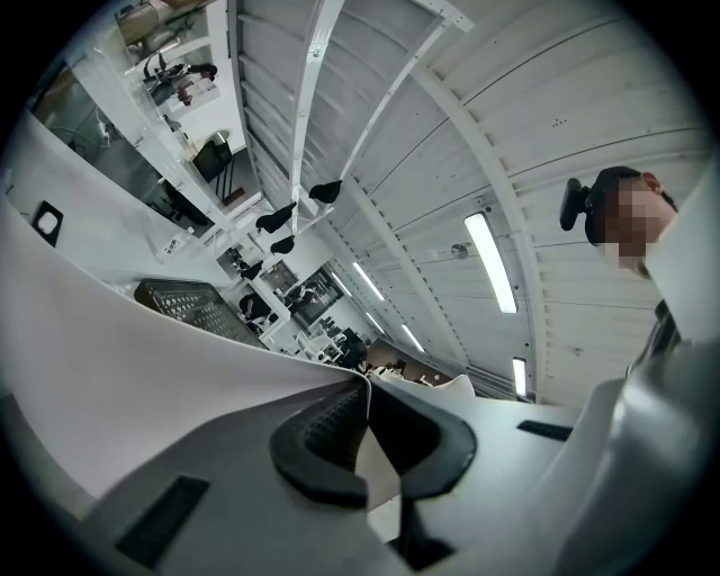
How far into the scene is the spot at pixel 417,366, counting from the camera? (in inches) Estimated at 140.9 inches.
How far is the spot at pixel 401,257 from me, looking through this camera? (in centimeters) The depth is 265.8 centimeters.
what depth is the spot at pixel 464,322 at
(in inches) 100.2 inches.
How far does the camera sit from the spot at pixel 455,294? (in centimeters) Somewhere near 243.3 centimeters.
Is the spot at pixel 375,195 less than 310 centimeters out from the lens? Yes
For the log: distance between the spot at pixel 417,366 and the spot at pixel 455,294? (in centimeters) Roughly 204.5 centimeters in a straight line.
